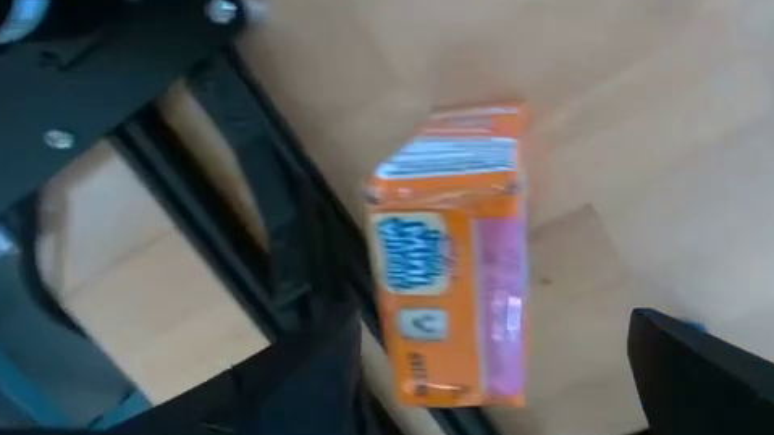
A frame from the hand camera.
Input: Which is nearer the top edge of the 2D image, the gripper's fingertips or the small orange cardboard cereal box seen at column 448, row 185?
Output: the small orange cardboard cereal box seen at column 448, row 185
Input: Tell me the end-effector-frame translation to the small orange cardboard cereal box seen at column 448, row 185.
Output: left 0.009m, up 0.024m, forward 0.029m
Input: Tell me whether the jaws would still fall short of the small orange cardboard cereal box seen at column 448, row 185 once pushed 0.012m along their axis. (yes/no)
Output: yes
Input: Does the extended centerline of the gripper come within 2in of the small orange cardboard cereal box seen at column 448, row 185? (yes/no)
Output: yes
